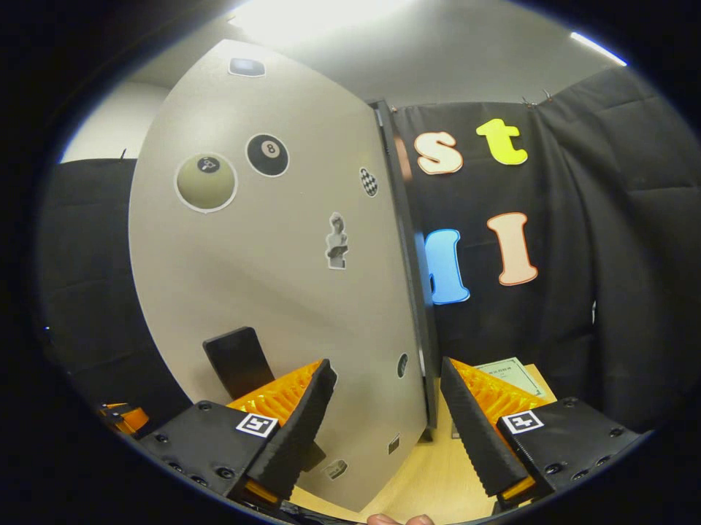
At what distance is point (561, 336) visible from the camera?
60.8 cm

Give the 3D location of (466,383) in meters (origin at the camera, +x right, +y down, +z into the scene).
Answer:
(0.060, 0.074, 0.098)

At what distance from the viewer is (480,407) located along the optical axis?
74 mm

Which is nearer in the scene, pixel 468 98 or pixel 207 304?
pixel 207 304

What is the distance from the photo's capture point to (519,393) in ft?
0.24

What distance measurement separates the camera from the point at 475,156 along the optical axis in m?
0.79

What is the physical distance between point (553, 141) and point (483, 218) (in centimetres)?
61.2

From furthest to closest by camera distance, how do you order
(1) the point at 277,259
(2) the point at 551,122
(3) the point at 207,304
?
(2) the point at 551,122
(1) the point at 277,259
(3) the point at 207,304

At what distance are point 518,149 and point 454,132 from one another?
1.006 ft

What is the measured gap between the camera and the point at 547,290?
671mm

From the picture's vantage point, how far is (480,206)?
779 millimetres

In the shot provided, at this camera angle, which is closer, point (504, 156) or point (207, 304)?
point (207, 304)

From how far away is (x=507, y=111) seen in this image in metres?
0.73

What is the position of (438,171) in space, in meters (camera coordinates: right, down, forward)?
(0.338, -0.416, 0.820)

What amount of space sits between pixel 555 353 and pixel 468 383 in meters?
0.99

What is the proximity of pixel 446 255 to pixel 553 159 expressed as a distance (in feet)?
2.39

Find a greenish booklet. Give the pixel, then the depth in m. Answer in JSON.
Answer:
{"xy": [507, 368], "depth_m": 0.548}

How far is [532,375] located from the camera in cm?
56.4
